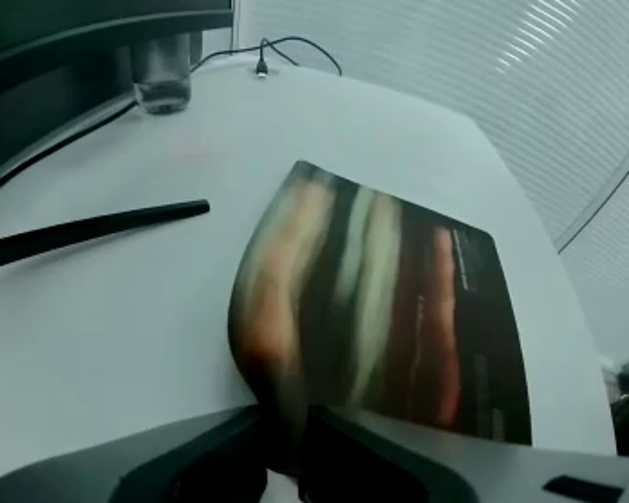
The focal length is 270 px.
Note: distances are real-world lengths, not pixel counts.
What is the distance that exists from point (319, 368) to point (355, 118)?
36.4 centimetres

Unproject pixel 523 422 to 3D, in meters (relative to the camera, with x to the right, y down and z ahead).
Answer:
(0.128, 0.099, 0.126)

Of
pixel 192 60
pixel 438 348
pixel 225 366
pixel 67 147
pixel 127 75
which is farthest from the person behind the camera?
pixel 192 60

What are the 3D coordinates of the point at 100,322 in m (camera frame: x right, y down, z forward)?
(-0.110, 0.036, 0.113)

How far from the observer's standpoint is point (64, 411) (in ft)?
0.264

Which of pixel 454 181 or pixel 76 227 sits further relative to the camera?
pixel 454 181

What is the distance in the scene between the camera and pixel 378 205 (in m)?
0.235

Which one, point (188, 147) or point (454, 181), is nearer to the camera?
point (188, 147)

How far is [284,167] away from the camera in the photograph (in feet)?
0.810

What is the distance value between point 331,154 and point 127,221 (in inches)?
8.15

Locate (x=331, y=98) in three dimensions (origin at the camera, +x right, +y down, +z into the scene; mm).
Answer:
(31, -257, 431)

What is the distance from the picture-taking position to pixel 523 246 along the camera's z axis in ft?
0.831

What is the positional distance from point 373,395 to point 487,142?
562 mm

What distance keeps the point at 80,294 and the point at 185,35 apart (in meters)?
0.307

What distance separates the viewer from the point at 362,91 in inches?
20.21

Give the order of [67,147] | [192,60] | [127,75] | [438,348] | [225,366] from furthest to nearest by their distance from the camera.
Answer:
[192,60], [127,75], [67,147], [438,348], [225,366]

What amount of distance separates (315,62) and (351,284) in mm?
675

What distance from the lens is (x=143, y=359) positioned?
4.28 inches

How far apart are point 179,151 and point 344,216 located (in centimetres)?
16.8

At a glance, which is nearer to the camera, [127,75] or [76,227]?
[76,227]

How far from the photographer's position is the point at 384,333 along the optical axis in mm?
148

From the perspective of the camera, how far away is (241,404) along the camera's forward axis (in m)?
0.109

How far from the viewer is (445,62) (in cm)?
55.9
